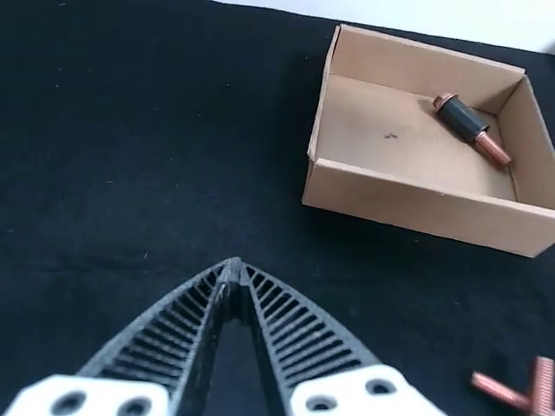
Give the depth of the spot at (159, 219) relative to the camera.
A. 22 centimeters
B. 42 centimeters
A
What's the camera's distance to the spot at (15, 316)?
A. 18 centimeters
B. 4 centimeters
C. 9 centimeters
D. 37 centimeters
A
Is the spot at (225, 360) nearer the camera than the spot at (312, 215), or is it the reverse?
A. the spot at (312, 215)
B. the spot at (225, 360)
B
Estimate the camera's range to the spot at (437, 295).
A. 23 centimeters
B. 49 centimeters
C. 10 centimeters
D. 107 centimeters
A
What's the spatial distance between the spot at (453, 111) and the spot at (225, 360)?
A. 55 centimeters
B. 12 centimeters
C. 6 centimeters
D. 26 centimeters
D
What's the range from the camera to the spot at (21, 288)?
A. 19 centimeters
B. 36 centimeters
A
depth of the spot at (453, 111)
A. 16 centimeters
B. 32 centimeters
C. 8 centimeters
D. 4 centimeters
B
